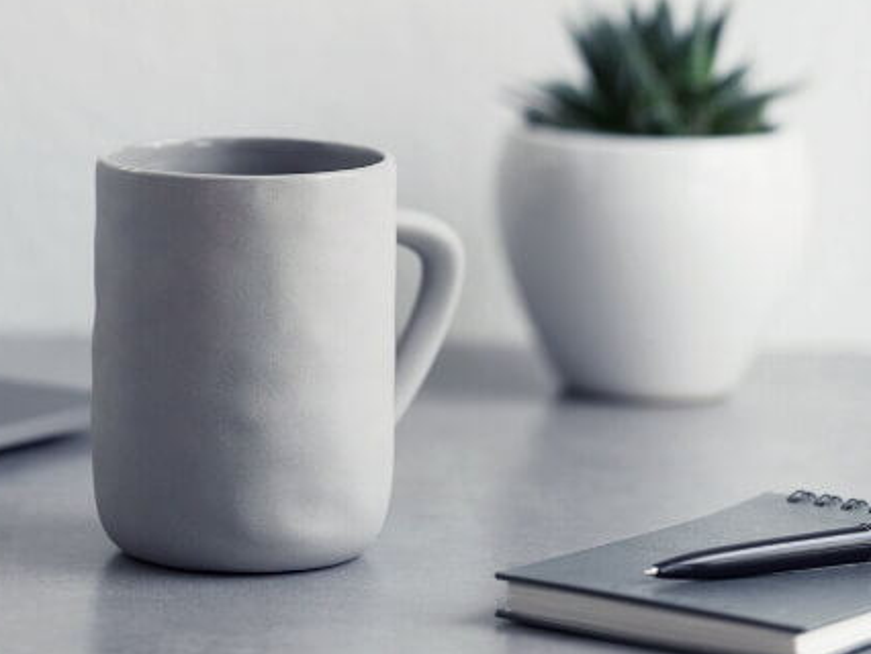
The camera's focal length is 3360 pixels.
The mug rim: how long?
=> 0.082 meters
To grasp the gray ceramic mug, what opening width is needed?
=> 0.088 meters
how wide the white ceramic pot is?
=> 0.099 meters
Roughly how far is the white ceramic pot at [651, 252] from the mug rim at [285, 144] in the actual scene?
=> 0.219 meters
